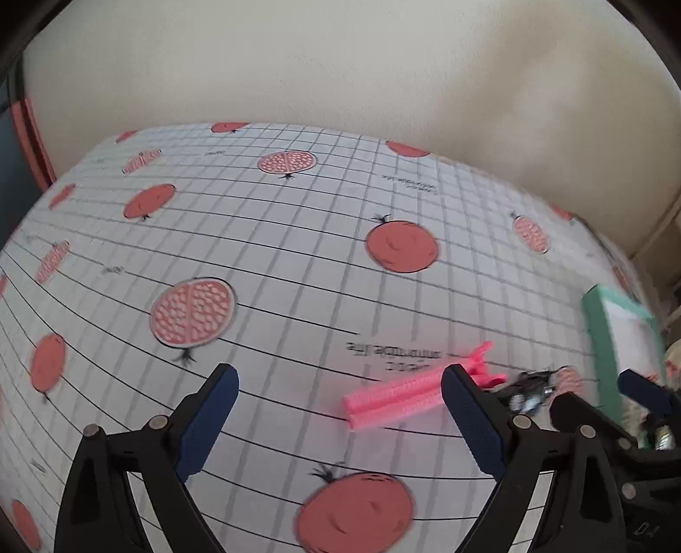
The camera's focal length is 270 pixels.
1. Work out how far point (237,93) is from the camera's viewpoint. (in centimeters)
38.3 cm, roughly.
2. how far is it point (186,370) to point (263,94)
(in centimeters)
approx 45.3 cm
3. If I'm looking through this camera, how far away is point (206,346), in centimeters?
Point (206,346) sits about 16.1 cm away.
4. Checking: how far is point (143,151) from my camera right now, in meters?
Depth: 0.328 m.
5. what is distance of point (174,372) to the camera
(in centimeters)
Close to 14.6 cm.
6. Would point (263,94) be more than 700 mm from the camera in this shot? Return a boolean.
false
